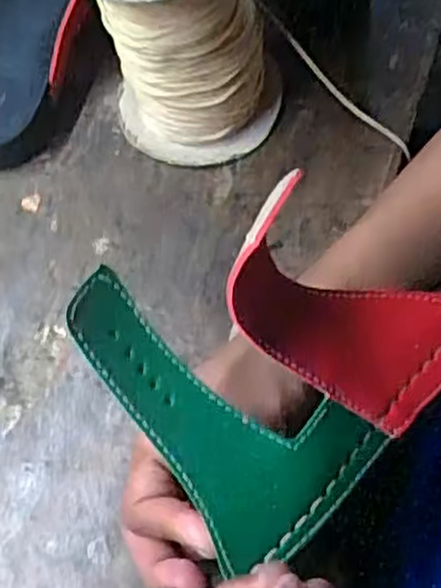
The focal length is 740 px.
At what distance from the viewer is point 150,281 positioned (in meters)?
0.442

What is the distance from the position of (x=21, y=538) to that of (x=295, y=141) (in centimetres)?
27.9

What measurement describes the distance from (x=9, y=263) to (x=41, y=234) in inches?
1.00

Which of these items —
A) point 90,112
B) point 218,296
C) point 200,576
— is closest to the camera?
point 200,576

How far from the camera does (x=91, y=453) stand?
15.97 inches

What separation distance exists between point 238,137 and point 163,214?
0.066 meters

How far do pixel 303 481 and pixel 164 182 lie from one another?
0.236 m

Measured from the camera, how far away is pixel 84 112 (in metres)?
0.488

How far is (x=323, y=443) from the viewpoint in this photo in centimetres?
29.3

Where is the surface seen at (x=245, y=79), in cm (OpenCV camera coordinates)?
(1.4, -12.0, 42.3)

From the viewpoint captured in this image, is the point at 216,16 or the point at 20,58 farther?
the point at 20,58

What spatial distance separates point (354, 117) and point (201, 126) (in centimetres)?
9.4

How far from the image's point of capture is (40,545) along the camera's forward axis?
39.1 cm

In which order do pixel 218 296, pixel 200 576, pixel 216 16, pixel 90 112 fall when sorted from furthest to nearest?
pixel 90 112 > pixel 218 296 > pixel 216 16 > pixel 200 576

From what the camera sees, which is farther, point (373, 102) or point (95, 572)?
point (373, 102)

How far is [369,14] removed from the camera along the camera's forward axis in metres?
0.463

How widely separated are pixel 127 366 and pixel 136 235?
0.183m

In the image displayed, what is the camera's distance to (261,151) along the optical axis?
1.507 ft

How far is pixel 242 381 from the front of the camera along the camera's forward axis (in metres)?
0.328

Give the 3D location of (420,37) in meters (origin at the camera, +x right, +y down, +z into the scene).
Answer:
(0.128, -0.164, 0.475)

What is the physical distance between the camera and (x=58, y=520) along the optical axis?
1.295ft

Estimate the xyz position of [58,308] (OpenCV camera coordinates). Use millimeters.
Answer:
(-95, 9, 441)
